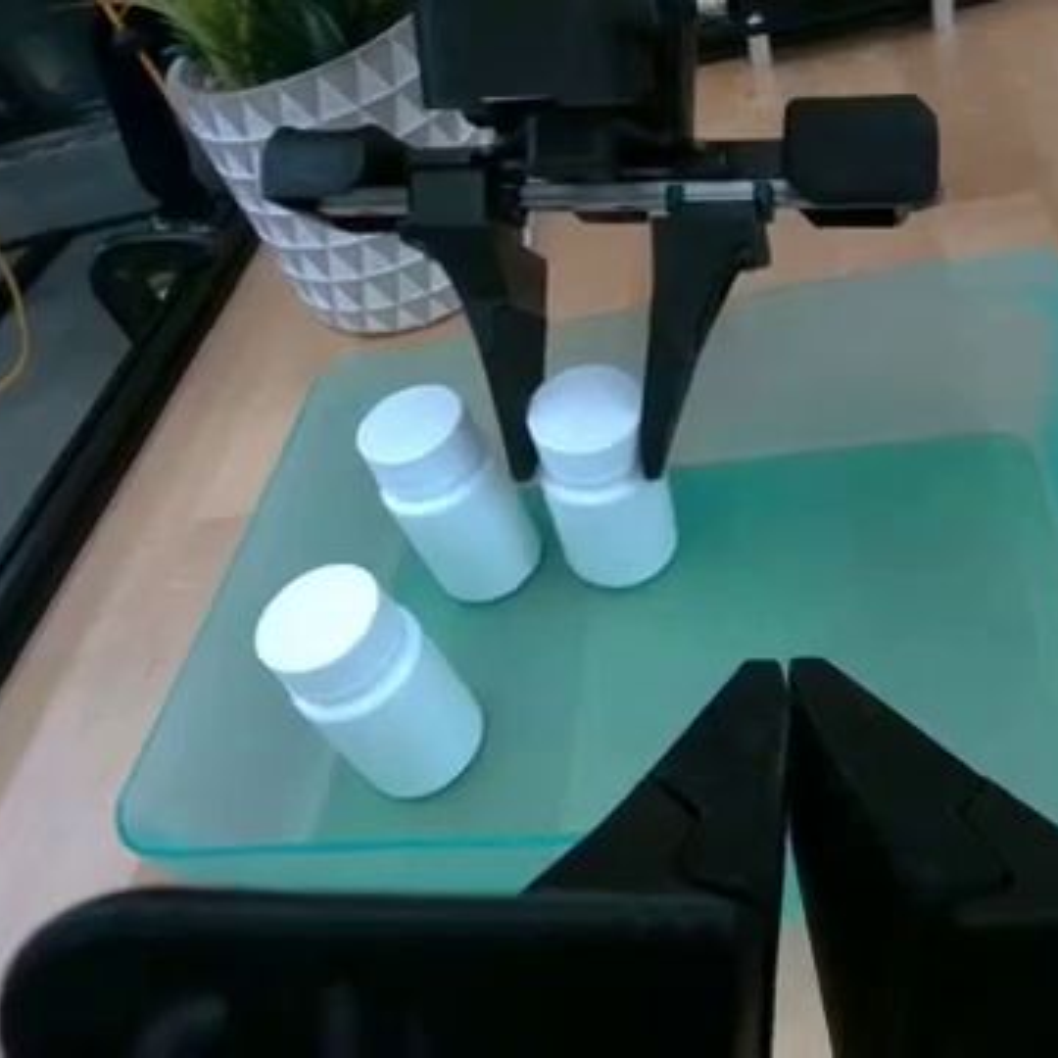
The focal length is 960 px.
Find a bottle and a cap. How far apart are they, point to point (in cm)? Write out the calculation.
Bottle: pixel (454, 498), depth ≈ 29.9 cm
Cap: pixel (583, 409), depth ≈ 28.0 cm
Gap across the image ≈ 4.9 cm
Depth gap = 29.9 − 28.0 = 1.9 cm
Total distance = √(gap across the image² + depth gap²) = √(4.9² + 1.9²) = 5.3 cm
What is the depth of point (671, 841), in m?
0.064
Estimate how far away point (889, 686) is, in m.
0.278
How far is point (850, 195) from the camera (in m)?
0.242
